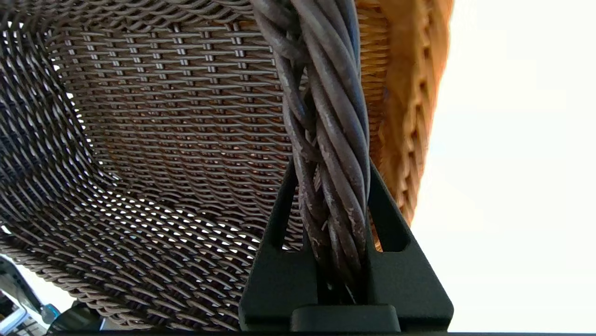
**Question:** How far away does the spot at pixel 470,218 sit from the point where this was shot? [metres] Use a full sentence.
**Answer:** Measured from the camera, the spot at pixel 470,218 is 0.294 metres away.

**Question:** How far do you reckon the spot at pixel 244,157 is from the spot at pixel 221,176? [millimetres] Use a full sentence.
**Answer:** Taking depth into account, the spot at pixel 244,157 and the spot at pixel 221,176 are 31 millimetres apart.

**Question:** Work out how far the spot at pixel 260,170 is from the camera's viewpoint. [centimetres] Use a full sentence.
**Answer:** The spot at pixel 260,170 lies at roughly 24.9 centimetres from the camera.

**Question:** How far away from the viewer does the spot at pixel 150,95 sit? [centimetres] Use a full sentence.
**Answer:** The spot at pixel 150,95 lies at roughly 25.5 centimetres from the camera.

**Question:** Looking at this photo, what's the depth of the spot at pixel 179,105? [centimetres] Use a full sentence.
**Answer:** The estimated depth of the spot at pixel 179,105 from the camera is 25.0 centimetres.

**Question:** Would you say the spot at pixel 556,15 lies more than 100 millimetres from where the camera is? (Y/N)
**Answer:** Y.

